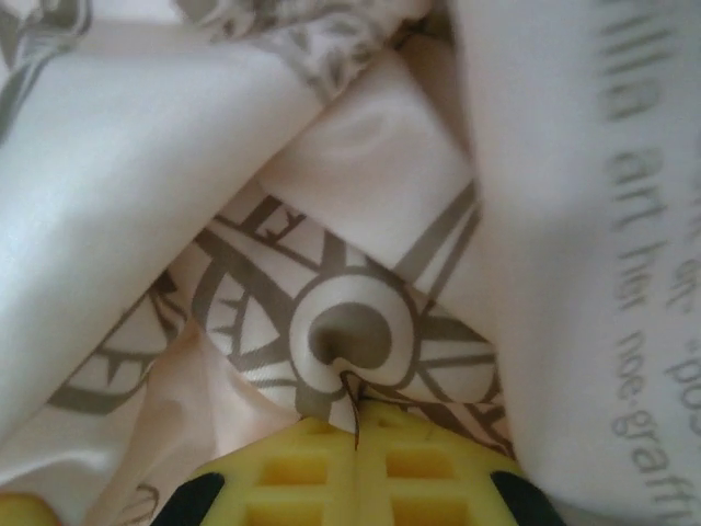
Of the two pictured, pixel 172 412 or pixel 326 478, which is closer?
pixel 326 478

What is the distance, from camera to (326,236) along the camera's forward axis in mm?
69

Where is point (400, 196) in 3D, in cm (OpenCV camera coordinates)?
(0.7, -1.0, 6.2)

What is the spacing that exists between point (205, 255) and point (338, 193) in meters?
0.027

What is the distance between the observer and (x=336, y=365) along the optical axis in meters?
0.074

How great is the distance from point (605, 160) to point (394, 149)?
0.026 metres

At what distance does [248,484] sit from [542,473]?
1.69 inches

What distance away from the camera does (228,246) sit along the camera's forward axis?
0.073 meters

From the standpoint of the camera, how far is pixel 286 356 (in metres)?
0.073

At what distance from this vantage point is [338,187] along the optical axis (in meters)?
0.063

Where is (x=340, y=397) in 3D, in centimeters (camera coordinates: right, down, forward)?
(-0.2, 2.3, 7.4)

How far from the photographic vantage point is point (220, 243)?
0.073m

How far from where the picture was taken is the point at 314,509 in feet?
0.189

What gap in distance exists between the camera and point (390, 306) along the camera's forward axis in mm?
69

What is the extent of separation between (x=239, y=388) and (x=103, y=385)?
0.080ft

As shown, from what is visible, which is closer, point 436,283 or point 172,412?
point 436,283
